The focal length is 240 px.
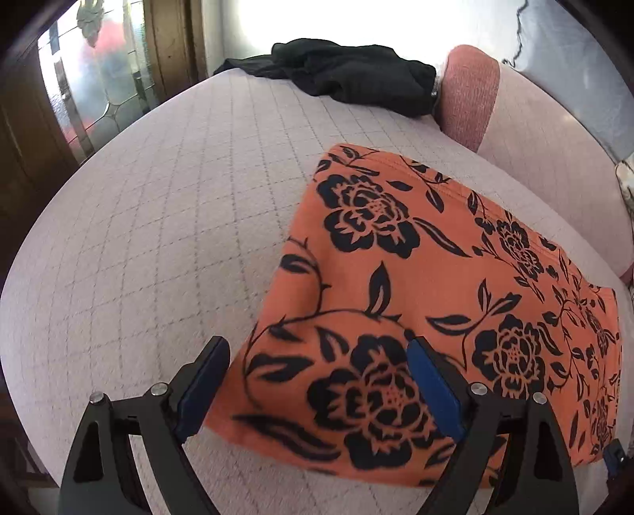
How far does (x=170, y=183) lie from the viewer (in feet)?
0.533

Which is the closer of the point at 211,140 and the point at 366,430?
the point at 366,430

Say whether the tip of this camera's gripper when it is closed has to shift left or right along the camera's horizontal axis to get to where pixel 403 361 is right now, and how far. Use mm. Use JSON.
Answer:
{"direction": "right", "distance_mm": 44}

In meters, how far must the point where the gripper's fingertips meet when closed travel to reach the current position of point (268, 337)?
0.031

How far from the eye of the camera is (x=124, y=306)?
10.8cm

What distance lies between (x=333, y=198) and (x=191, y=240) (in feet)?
0.322

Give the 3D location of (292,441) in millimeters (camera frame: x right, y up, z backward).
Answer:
(-10, -73, -87)

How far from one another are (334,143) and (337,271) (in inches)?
5.68

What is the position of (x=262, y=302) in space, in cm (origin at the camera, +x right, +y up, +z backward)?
(-2.7, -1.5, -12.2)

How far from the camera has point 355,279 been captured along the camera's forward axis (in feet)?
0.439

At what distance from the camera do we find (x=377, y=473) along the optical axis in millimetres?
82

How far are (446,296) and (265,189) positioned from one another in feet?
0.469

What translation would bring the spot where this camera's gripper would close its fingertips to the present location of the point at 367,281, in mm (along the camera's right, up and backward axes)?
(29, 30, -3)

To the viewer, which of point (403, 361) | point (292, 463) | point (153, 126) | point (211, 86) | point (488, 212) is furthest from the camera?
point (211, 86)

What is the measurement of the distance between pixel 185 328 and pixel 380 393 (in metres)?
0.101

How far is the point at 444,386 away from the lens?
0.071 m

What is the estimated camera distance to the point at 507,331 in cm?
12.9

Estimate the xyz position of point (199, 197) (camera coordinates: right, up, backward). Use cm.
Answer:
(-8.4, 5.4, -15.6)

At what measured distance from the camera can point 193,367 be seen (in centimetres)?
8.0

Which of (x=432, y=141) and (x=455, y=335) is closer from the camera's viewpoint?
(x=455, y=335)

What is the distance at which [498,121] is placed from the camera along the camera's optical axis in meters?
0.299

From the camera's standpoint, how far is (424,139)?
255mm

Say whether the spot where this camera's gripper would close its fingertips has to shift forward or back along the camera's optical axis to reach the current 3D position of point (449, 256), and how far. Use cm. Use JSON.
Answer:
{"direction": "forward", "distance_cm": 2.3}

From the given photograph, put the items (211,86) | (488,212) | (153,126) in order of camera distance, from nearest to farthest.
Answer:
1. (488,212)
2. (153,126)
3. (211,86)

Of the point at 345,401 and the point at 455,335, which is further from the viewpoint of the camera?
the point at 455,335

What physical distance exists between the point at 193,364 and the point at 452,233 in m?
0.188

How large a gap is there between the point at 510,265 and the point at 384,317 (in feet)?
0.466
